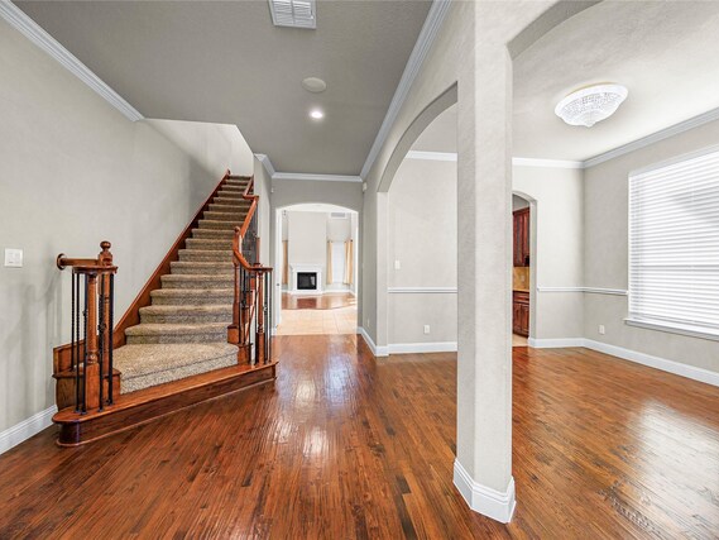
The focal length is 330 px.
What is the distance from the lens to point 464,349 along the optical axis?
1.71 meters

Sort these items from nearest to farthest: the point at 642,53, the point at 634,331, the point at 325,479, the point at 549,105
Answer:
the point at 325,479 → the point at 642,53 → the point at 549,105 → the point at 634,331

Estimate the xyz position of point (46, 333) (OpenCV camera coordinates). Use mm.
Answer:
(-2291, 462, 2423)

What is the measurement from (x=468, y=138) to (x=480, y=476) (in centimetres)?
166

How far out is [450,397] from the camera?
2.99m

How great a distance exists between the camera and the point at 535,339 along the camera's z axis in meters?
4.87

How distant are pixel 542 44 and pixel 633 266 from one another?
3.34 meters

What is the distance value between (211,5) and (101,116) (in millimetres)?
1743

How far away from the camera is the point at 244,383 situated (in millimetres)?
3200

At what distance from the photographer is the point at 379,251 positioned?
14.2ft

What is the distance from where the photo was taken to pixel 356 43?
2324 millimetres

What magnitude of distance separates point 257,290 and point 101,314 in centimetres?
141

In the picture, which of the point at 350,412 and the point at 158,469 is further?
the point at 350,412

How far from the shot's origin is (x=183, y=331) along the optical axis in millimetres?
3391

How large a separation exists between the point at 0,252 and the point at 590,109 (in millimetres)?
4630

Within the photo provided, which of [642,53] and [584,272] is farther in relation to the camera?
[584,272]

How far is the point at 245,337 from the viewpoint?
11.1 feet

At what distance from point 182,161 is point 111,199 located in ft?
5.56

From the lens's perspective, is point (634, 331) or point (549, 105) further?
point (634, 331)

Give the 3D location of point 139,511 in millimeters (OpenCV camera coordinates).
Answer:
(-1060, 1166, 1595)

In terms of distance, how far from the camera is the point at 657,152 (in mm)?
3912

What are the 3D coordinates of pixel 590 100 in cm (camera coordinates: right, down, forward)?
(205, -150, 287)

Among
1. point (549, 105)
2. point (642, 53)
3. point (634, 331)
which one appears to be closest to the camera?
point (642, 53)
